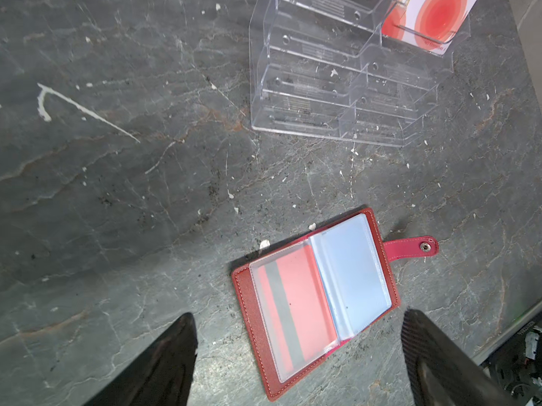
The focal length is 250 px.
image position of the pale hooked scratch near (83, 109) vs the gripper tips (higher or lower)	higher
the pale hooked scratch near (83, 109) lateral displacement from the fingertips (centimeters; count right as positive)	-15.7
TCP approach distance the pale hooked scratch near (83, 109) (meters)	0.130
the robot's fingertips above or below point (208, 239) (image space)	below
